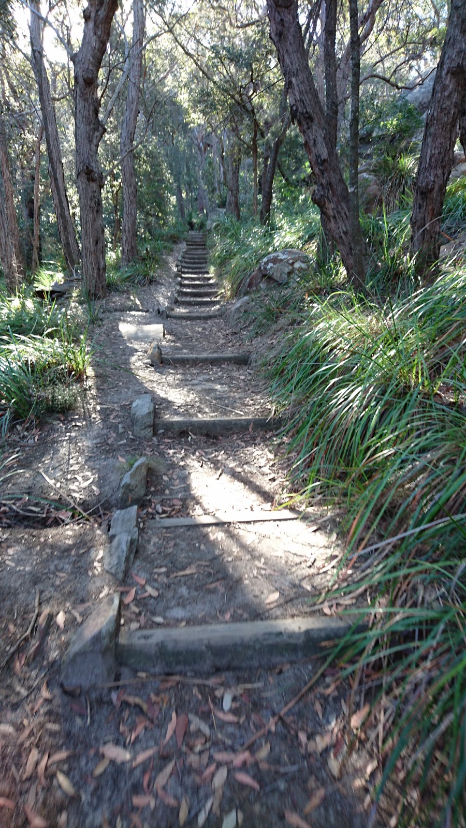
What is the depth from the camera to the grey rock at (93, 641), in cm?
158.8
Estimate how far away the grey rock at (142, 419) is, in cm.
320.3
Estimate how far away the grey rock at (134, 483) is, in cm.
251.2
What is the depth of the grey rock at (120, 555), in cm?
208.6
